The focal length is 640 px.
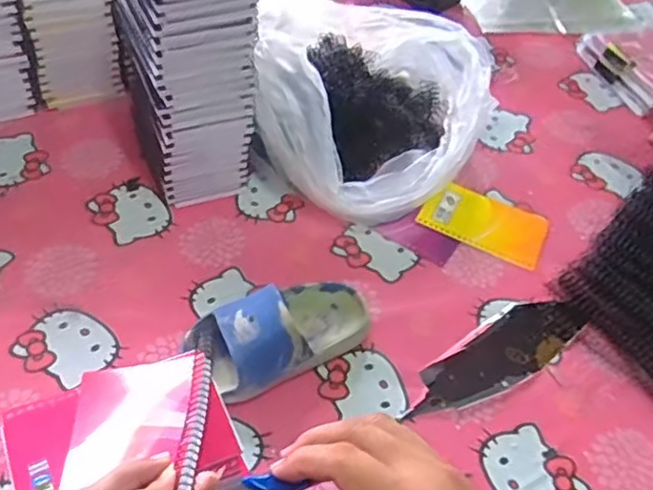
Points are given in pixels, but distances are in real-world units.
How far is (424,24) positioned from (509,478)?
0.54 metres

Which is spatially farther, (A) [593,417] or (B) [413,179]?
(B) [413,179]

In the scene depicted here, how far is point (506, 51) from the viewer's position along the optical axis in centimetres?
92.9

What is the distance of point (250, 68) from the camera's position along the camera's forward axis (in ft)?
1.93

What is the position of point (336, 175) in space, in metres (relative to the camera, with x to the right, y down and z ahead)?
(0.009, -0.069, 0.653)

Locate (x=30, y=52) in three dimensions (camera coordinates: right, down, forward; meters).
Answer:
(-0.320, -0.208, 0.679)

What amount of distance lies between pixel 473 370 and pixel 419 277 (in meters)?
0.11

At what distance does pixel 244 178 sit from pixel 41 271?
0.758 feet

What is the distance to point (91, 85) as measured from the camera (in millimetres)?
739

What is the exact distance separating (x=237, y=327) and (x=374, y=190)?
22.7cm

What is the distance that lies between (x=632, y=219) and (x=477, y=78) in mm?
224

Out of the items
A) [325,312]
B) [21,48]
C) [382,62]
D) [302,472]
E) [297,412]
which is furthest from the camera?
[382,62]

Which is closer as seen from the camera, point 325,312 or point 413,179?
point 325,312

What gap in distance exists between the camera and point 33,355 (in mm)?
536

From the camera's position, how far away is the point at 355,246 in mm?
668

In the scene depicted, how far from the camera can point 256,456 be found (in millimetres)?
508

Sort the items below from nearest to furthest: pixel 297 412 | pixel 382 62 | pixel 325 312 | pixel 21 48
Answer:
pixel 297 412, pixel 325 312, pixel 21 48, pixel 382 62

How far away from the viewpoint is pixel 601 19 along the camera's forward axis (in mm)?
1096

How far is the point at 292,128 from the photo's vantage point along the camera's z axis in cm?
64.5

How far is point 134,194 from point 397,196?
27.6 centimetres

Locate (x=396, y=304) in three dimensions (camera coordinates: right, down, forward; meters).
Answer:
(0.067, 0.058, 0.628)

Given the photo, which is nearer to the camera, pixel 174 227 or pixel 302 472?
pixel 302 472

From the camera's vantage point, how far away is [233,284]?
61.3 centimetres
